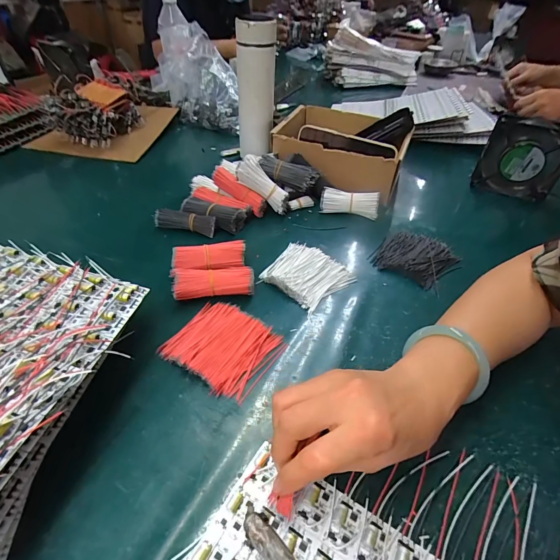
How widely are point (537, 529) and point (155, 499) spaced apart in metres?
0.277

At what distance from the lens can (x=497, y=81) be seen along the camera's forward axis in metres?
1.280

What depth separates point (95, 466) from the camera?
255mm

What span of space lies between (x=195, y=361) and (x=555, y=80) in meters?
1.350

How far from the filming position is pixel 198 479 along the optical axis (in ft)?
0.842

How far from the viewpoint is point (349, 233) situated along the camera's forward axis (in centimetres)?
50.3

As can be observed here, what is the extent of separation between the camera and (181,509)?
241 mm

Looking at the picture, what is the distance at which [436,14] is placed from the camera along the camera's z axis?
1.462m

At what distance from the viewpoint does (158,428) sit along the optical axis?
281 mm

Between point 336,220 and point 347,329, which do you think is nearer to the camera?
point 347,329

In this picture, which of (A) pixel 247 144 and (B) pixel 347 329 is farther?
(A) pixel 247 144

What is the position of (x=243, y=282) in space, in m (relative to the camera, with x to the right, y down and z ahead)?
(-0.041, 0.003, 0.381)

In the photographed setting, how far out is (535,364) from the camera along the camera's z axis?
34.1 centimetres

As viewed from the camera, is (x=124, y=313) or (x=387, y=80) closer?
(x=124, y=313)

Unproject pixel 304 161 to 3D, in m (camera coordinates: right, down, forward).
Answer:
(0.041, -0.194, 0.542)

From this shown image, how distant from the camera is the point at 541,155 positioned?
0.541m

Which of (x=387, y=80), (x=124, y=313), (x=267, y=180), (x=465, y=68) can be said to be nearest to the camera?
(x=124, y=313)

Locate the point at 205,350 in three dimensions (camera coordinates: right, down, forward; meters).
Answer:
(-0.073, 0.069, 0.326)

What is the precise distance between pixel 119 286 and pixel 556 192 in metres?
0.692

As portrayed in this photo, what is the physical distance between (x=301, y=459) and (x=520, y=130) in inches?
24.46

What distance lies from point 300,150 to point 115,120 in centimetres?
40.9

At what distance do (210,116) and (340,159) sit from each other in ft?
1.328

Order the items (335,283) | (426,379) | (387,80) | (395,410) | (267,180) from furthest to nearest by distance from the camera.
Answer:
1. (387,80)
2. (267,180)
3. (335,283)
4. (426,379)
5. (395,410)
